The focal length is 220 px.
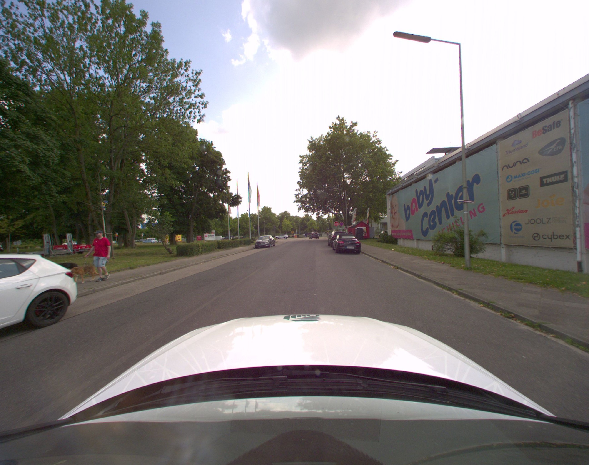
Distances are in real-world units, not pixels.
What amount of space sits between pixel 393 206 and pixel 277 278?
27.3m

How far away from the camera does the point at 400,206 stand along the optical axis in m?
27.9

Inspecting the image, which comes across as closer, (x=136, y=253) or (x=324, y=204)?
(x=136, y=253)

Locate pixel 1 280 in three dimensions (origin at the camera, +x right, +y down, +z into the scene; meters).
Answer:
(-4.91, 0.80, 3.64)

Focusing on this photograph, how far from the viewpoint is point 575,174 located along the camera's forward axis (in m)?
9.25

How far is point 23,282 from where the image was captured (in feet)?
12.7

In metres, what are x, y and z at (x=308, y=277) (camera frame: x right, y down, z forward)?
(0.35, 1.54, 7.51)

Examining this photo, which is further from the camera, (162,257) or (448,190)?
(448,190)

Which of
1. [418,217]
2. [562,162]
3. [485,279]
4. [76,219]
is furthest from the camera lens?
[76,219]

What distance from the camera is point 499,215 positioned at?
13121 millimetres

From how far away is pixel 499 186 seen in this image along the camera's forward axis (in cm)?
1320

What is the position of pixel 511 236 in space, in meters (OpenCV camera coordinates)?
(11.96, 0.31, 12.36)

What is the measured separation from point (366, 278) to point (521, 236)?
427 inches

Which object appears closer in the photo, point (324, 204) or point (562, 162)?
point (562, 162)

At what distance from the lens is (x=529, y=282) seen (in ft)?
19.2

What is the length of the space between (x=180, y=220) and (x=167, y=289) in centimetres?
3246

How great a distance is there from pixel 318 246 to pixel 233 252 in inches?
336

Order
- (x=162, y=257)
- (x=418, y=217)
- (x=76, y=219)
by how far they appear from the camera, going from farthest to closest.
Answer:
(x=76, y=219) → (x=418, y=217) → (x=162, y=257)

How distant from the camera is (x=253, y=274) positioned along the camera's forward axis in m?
8.25

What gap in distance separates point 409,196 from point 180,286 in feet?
82.5

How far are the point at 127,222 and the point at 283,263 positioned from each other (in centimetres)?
3110

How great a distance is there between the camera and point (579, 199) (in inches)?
361

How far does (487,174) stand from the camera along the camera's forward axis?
13838mm
